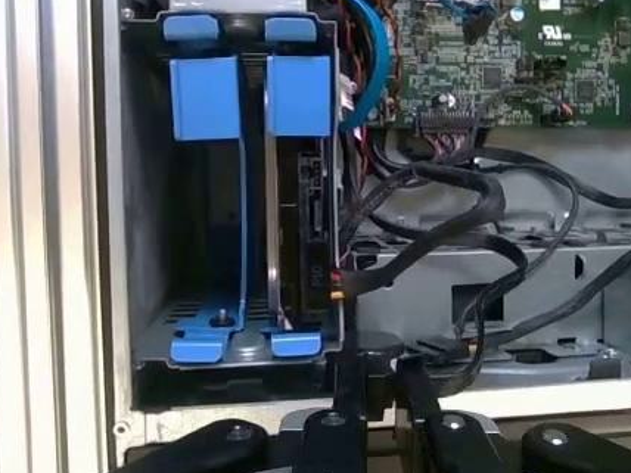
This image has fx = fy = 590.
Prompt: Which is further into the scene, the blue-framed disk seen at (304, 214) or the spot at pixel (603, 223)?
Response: the spot at pixel (603, 223)

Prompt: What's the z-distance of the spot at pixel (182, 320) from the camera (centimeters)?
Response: ~22.7 cm

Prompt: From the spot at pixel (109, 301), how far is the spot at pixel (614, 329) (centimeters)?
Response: ~21.4 cm

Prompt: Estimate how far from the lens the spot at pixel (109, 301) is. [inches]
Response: ~7.0 in

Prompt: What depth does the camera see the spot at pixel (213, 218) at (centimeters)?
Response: ~33.7 cm

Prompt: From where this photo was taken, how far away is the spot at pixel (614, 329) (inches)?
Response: ~10.3 in

